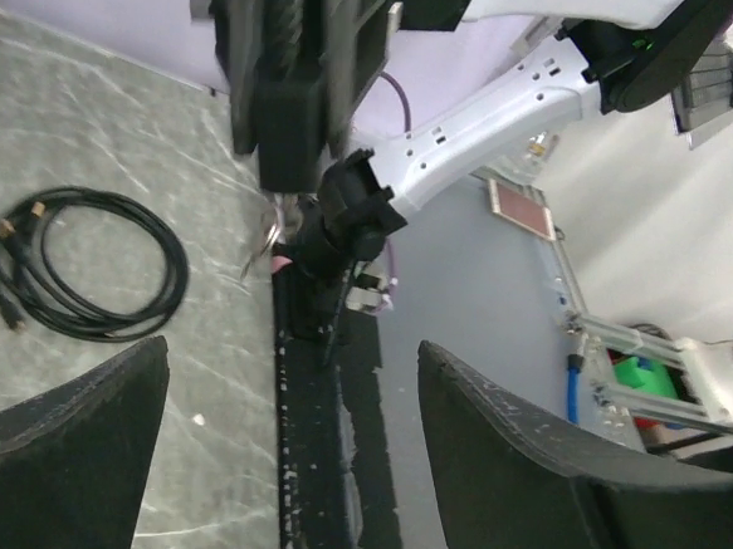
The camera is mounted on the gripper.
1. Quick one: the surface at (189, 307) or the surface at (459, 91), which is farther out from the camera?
the surface at (459, 91)
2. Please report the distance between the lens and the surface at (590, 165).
133.0 centimetres
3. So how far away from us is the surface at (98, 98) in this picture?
57.3 centimetres
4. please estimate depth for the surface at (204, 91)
70.3 centimetres
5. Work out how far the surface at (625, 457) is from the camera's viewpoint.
7.6 centimetres
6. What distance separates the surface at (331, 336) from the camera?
56.3 centimetres
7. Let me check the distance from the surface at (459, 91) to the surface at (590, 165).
65.0 centimetres
